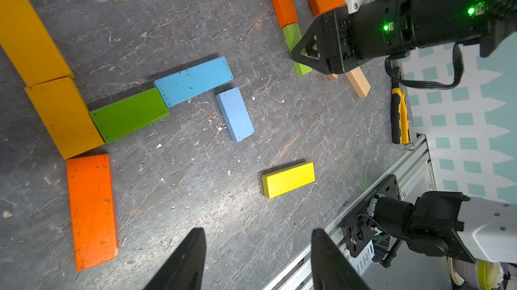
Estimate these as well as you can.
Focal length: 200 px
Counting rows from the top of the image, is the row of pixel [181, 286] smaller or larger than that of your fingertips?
larger
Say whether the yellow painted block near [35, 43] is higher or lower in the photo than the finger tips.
higher
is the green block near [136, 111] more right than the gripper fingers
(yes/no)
no
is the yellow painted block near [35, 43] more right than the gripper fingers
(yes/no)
no
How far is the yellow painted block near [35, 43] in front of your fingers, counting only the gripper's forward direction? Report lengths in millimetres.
roughly 108 millimetres
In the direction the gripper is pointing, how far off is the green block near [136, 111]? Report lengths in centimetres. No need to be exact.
roughly 12 centimetres
